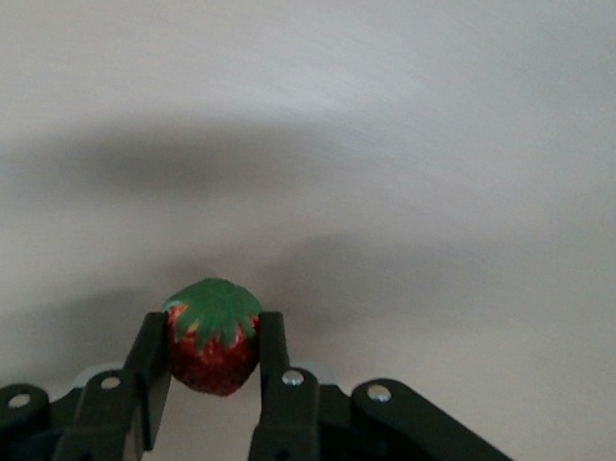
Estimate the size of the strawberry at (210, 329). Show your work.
Physical size ≈ 3.2 cm
Edges: (205, 392), (215, 279)
Size in the image = √((215 - 205)² + (392 - 279)²) = 113 px
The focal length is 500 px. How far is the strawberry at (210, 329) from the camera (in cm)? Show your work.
Depth = focal length · physical size / size in the image = 500 · 3.2 / 113 = 14.2 cm
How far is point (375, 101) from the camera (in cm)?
17.9
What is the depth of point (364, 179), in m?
0.181
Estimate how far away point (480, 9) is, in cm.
17.7
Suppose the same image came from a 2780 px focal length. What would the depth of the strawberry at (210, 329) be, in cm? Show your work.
Depth = focal length · physical size / size in the image = 2780 · 3.2 / 113 = 78.7 cm
